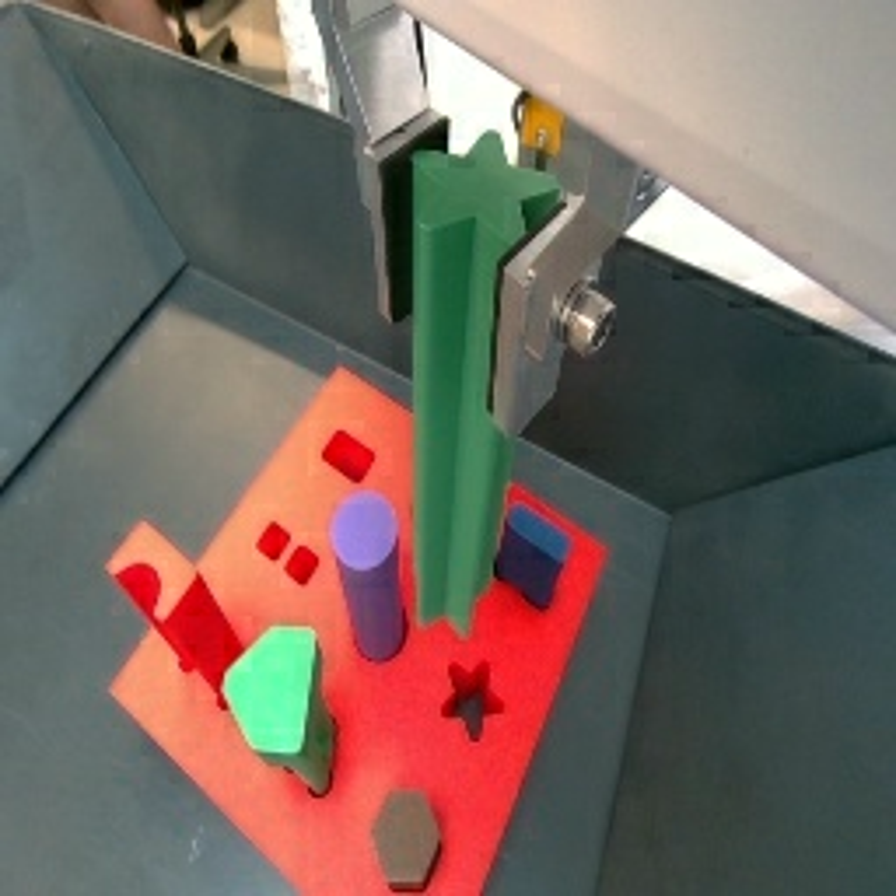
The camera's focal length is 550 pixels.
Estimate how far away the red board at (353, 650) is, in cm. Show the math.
Physical span ≈ 22.6 cm
Edges: (209, 550), (523, 768)
Apparent span = √((523 - 209)² + (768 - 550)²) = 382 px
Depth = focal length · physical span / apparent span = 550 · 22.6 / 382 = 32.5 cm
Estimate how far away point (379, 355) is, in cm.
49.9
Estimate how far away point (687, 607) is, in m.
0.383
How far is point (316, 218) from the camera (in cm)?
45.9
